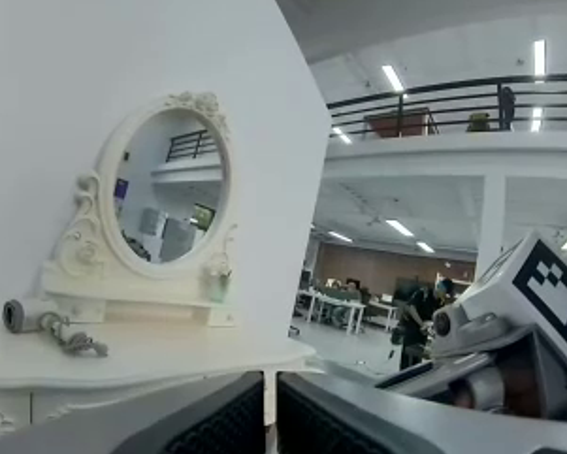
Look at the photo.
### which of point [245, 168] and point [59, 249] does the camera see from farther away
point [245, 168]

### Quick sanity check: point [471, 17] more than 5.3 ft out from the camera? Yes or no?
Yes.

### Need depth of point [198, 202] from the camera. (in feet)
3.6

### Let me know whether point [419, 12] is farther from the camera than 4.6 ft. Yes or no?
Yes.

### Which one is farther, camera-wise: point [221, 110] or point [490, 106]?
point [490, 106]

